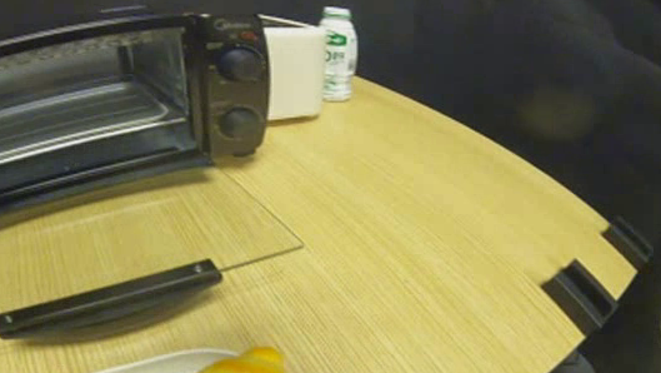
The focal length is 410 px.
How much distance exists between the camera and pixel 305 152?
0.450 m

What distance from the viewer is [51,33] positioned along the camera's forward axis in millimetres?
227

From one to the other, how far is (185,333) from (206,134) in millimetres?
188

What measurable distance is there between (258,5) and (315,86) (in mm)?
496

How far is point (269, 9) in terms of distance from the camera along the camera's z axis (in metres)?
0.878

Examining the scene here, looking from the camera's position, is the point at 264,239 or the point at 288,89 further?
the point at 288,89

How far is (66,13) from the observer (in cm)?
62.3

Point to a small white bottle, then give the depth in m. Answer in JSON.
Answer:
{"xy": [337, 53], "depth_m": 0.572}

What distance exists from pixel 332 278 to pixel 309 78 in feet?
1.005

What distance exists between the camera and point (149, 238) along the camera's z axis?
11.56 inches

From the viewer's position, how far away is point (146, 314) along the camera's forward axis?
0.228 metres

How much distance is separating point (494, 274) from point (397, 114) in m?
0.336

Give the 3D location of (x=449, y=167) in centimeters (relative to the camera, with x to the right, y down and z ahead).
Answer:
(14.5, -3.1, 48.1)

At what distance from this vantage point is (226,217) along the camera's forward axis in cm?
33.1

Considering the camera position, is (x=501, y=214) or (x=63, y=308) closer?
(x=63, y=308)

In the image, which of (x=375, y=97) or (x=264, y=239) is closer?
(x=264, y=239)

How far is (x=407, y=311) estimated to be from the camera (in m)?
0.279

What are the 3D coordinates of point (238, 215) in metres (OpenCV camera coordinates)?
(-0.077, 0.028, 0.335)

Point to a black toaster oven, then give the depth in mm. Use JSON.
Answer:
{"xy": [55, 119], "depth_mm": 328}
